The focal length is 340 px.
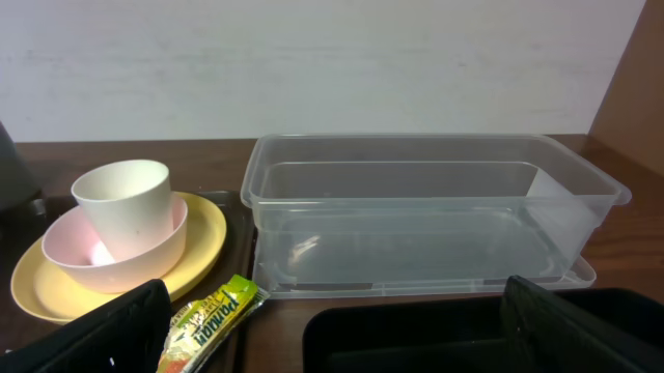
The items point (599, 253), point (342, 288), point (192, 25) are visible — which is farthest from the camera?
point (192, 25)

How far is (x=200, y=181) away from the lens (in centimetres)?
47.6

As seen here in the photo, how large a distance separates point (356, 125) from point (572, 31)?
38.6 centimetres

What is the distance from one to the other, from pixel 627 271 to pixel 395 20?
440 millimetres

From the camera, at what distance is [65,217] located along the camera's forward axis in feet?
1.059

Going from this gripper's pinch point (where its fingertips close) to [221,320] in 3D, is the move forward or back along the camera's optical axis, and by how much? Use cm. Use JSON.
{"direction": "forward", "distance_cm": 15.5}

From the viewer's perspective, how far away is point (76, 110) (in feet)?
1.857

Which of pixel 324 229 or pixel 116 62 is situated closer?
pixel 324 229

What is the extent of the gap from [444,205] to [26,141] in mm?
710

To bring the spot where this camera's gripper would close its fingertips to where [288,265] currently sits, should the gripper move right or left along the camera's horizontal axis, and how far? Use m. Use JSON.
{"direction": "left", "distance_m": 0.035}

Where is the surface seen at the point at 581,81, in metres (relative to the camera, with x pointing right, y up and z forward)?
(0.451, 0.185, 0.595)

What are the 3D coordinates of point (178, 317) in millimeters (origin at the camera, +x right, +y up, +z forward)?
(-111, -98, 247)

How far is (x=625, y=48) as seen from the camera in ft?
1.863

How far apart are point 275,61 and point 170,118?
210 mm

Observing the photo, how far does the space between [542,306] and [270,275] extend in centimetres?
25.5

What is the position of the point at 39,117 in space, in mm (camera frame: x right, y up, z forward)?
(-493, 115, 568)

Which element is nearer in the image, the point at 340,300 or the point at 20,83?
the point at 340,300

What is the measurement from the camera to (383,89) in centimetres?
57.9

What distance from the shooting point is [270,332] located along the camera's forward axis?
0.267 metres

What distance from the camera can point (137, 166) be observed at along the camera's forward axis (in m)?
0.321

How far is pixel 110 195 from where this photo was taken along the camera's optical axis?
12.47 inches

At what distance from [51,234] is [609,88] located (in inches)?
33.07

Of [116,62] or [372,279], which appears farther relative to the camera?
[116,62]

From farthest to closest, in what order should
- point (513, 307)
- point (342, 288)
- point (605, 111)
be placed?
1. point (605, 111)
2. point (342, 288)
3. point (513, 307)

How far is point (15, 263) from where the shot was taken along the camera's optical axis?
32.8cm

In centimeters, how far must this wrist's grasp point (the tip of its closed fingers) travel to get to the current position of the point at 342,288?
21.8

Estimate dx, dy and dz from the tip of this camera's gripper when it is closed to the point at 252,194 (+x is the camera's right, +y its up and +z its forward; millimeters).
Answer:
(-59, 28, 165)
